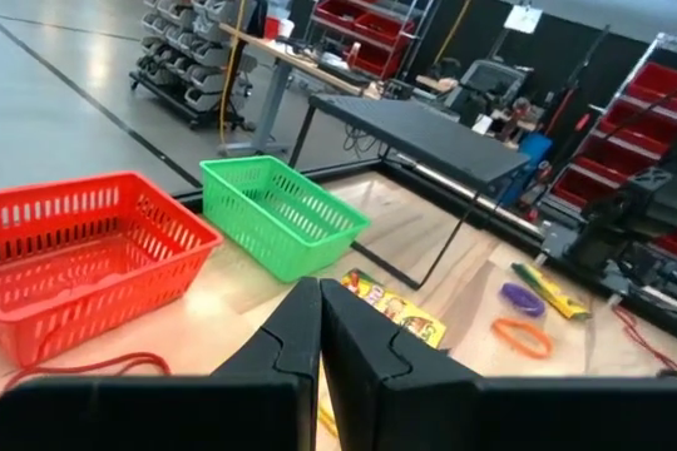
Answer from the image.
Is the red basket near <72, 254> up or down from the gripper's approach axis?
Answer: Down.
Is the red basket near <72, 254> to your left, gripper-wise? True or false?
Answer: True.
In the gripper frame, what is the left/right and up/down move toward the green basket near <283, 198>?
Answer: Left 10 millimetres, then down 72 millimetres.
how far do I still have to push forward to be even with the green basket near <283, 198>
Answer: 360 millimetres.
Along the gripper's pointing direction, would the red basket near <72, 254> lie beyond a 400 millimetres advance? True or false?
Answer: False.
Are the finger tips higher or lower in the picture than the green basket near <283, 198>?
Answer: Lower.
